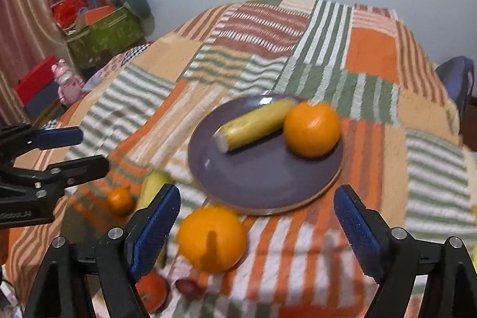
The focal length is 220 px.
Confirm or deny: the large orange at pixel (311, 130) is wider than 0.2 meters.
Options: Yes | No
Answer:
No
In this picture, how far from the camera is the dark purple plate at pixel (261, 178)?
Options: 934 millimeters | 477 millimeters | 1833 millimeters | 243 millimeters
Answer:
243 millimeters
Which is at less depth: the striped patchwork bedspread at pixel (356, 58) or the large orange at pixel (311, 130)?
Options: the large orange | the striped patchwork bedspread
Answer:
the large orange
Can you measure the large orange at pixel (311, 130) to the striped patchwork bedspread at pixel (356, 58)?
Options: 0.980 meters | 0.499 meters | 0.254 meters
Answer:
0.254 meters
